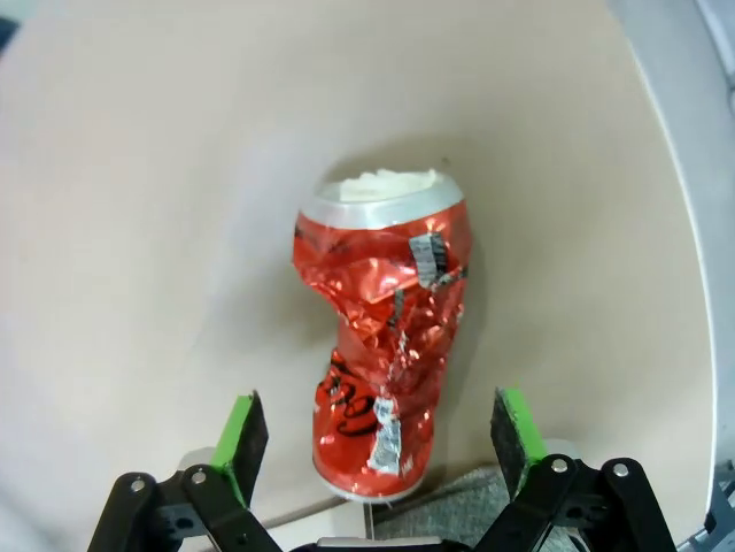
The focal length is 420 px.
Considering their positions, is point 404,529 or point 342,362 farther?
point 404,529

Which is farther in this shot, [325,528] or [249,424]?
[325,528]

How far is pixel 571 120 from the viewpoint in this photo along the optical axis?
0.143m

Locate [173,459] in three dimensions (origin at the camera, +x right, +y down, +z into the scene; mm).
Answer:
(-121, 109, 226)

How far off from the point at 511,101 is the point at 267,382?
165mm

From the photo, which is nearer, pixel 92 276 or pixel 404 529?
pixel 92 276

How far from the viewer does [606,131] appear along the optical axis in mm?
143

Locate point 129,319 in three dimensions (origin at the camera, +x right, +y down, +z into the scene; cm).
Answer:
(-12.1, 1.8, 18.8)

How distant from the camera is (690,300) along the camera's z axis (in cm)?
16.7

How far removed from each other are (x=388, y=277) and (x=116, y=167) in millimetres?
133

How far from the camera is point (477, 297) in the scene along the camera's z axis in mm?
173

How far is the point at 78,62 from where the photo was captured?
0.141m

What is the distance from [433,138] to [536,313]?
0.087 meters

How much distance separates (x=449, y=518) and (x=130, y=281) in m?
0.213

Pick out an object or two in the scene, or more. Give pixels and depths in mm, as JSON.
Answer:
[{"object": "red can", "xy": [385, 351], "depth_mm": 139}]

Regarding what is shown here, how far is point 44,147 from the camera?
6.15 inches

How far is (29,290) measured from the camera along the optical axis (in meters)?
0.188

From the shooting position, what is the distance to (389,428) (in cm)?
14.9
